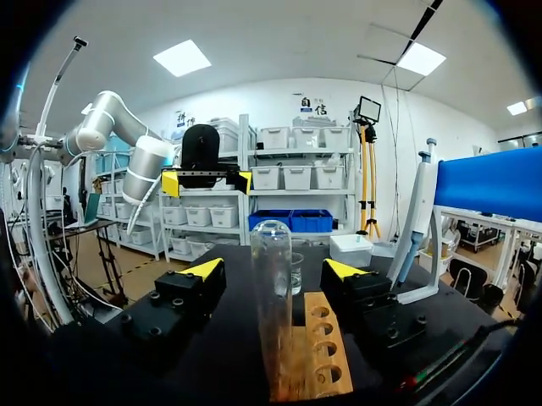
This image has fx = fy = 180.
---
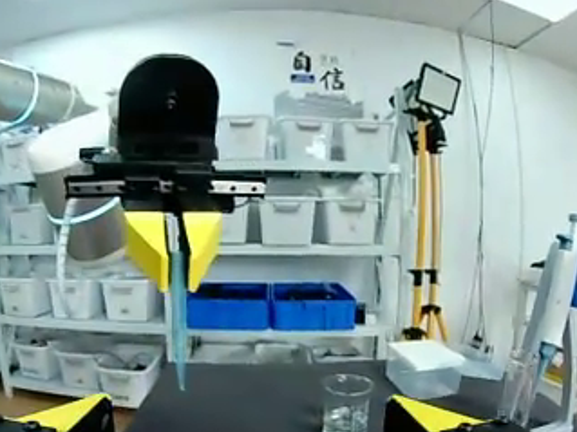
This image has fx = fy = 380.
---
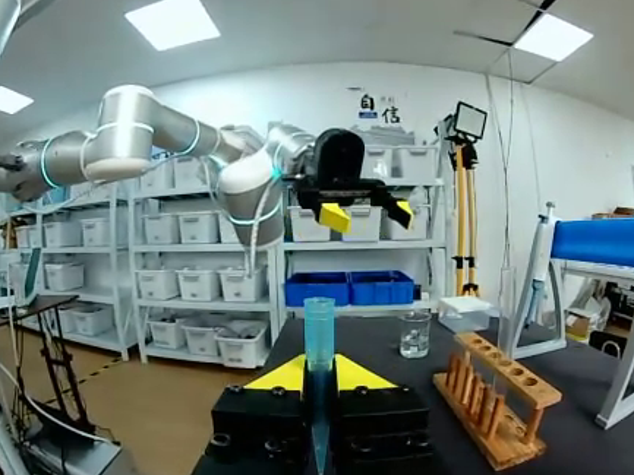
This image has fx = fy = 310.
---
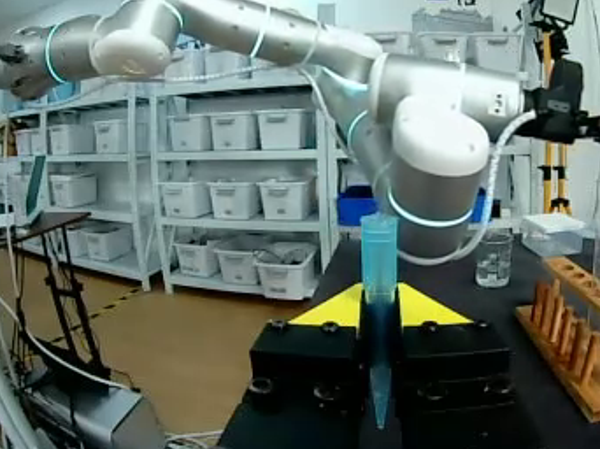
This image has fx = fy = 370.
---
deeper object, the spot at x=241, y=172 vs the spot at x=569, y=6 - The spot at x=241, y=172.
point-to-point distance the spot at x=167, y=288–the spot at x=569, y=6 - 3.07 m.
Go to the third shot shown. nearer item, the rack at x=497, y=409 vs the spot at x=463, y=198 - The rack at x=497, y=409.
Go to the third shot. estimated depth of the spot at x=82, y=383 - 1.56 m.
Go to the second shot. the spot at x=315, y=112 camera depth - 2.46 m.
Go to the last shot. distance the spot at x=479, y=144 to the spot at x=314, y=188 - 2.03 m.
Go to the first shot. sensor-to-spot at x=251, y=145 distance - 2.07 m.
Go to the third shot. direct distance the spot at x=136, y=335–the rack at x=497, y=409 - 2.83 m.
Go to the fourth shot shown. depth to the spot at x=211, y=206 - 2.44 m.
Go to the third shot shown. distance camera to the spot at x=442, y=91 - 2.51 m.
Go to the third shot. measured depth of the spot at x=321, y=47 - 2.33 m.
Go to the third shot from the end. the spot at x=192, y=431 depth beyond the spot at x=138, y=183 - 0.24 m.
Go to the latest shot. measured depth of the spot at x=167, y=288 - 2.51 m.
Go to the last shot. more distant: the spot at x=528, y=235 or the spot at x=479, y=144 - The spot at x=528, y=235.
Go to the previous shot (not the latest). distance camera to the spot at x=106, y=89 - 2.49 m.
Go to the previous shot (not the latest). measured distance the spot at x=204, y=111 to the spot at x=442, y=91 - 2.26 m.
